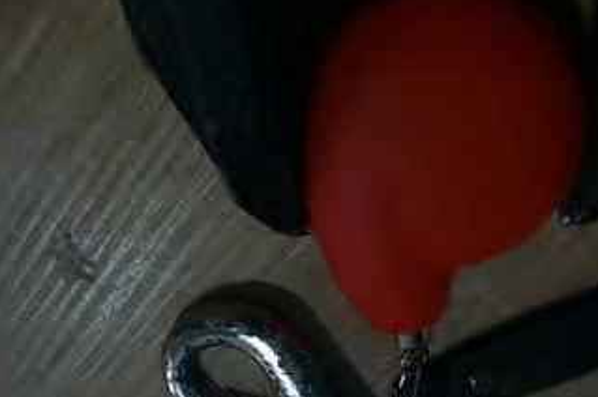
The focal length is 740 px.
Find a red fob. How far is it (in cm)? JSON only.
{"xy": [445, 143], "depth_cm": 9.1}
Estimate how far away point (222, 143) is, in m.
0.087
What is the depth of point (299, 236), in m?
0.113
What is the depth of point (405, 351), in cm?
12.4
